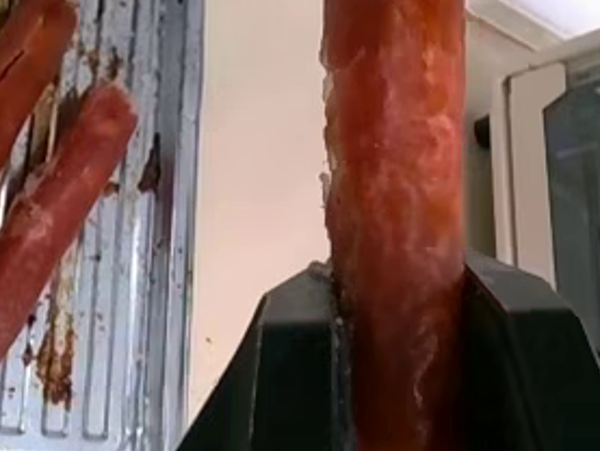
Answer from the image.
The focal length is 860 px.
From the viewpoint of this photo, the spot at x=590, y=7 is 59.4 cm away.
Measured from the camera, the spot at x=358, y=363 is 8.4 cm away.
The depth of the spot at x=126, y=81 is 26.6 cm.
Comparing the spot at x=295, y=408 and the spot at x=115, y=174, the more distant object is the spot at x=115, y=174.
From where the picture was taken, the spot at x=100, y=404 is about 23.6 cm away.
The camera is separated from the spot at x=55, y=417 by 22.4 cm.
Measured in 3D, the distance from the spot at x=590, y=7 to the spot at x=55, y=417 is 50.0 cm.
